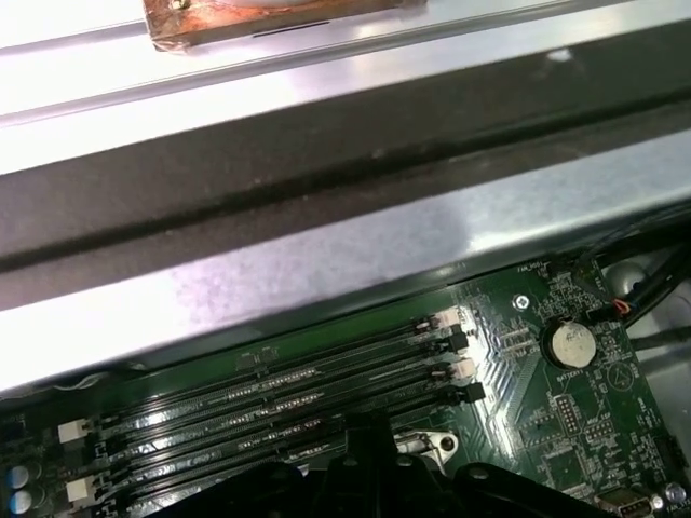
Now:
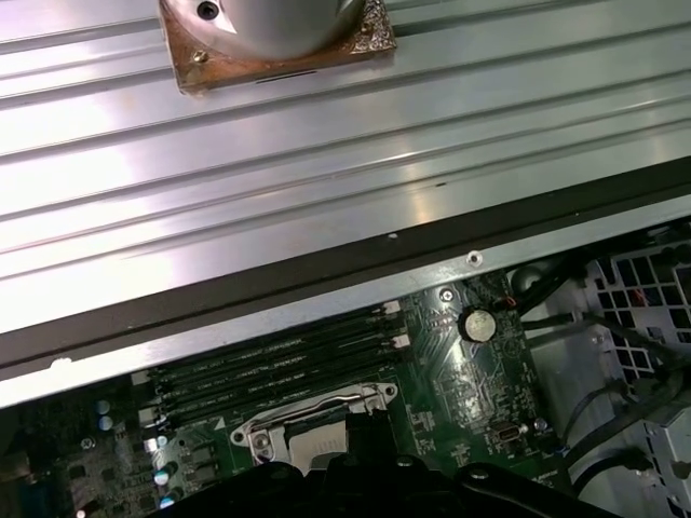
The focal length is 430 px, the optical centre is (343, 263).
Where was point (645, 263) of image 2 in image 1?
out of view
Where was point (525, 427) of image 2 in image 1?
[660, 502]
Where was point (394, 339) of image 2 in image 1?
[451, 366]
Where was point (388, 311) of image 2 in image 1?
[440, 325]
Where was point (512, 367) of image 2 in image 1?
[623, 405]
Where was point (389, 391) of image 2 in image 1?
[445, 444]
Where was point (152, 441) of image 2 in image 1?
out of view
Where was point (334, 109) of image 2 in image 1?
[353, 67]
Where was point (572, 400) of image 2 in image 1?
out of view
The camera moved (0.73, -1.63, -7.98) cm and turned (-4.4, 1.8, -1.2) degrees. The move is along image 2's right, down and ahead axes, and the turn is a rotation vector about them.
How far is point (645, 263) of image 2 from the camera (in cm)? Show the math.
In image 1: out of view, so can't triangulate
Depth ≈ 24.9 cm
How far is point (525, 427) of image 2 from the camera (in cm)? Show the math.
In image 1: (660, 502)
Lens distortion: small
With the camera's turn undone = (660, 502) rotated by (4.4, -1.8, 1.2) degrees = (624, 462)
Parallax in x = 624 - 525 = 99 px
Pixels from centre = 624 - 343 = 281 px
Depth = (focal length × move right - pixels from centre × move ahead) / parallax = (430 × 0.73 - 281 × (-7.98)) / 99 = (313.9 - (-2242.38)) / 99 = 2556.28 / 99 = 25.8 cm
